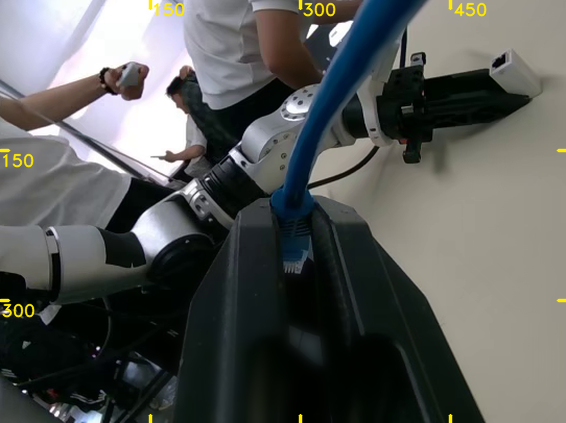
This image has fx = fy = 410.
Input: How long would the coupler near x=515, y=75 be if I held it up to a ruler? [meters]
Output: 0.041 m
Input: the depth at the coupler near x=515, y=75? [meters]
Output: 0.288 m
